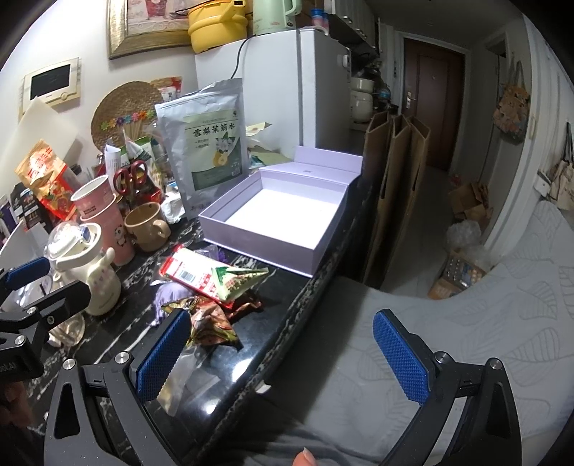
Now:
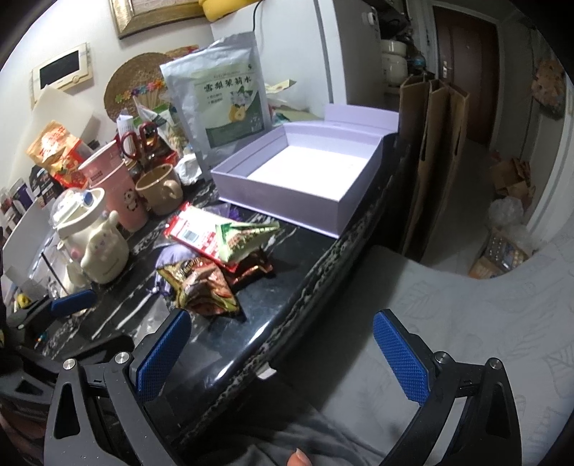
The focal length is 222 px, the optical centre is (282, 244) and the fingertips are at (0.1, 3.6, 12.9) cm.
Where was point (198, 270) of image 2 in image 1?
[203, 307]
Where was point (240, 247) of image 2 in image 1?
[236, 288]
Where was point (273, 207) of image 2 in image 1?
[256, 251]
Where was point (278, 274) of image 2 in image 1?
[266, 308]
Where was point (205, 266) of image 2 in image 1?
[207, 304]
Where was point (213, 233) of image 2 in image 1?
[209, 275]
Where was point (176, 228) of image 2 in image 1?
[171, 268]
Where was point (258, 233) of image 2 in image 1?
[251, 277]
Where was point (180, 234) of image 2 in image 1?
[177, 274]
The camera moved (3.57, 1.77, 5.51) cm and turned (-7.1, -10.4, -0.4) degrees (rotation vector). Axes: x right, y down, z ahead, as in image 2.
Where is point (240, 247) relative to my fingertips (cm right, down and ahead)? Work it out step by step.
In image 1: (236, 288)
Lens distortion: small
Corrected for the turn = (236, 288) rotated by (7.1, 10.4, 0.4) degrees = (277, 259)
Disparity in x = 277 − 240 = 37 px
Pixels from centre = 277 − 282 = -5 px
Depth = (focal length × move right − pixels from centre × move ahead) / disparity = (222 × 3.57 − (-5) × 5.51) / 37 = (792.54 − (-27.55)) / 37 = 820.09 / 37 = 22.2 cm
Right of the camera = (x − centre x) × depth / focal length = (240 − 282) × 22.2 / 222 = -4.2 cm
Down from the camera = (y − centre y) × depth / focal length = (247 − 244) × 22.2 / 222 = 0.3 cm
From the fingertips = (right, down, depth) − fingertips = (-4.2, 0.3, 22.2) − (0.1, 3.6, 12.9) = (-4.3, -3.3, 9.3) cm
Between the fingers? no
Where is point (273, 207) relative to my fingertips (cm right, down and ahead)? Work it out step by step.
In image 1: (256, 251)
Lens distortion: small
Corrected for the turn = (256, 251) rotated by (7.1, 10.4, 0.4) degrees = (297, 223)
Disparity in x = 297 − 273 = 24 px
Pixels from centre = 297 − 282 = 15 px
Depth = (focal length × move right − pixels from centre × move ahead) / disparity = (222 × 3.57 − 15 × 5.51) / 24 = (792.54 − 82.65) / 24 = 709.89 / 24 = 29.6 cm
Right of the camera ≈ -1.2 cm
Down from the camera ≈ -5.1 cm
From the fingertips = (right, down, depth) − fingertips = (-1.2, -5.1, 29.6) − (0.1, 3.6, 12.9) = (-1.3, -8.7, 16.7) cm
Between the fingers? no
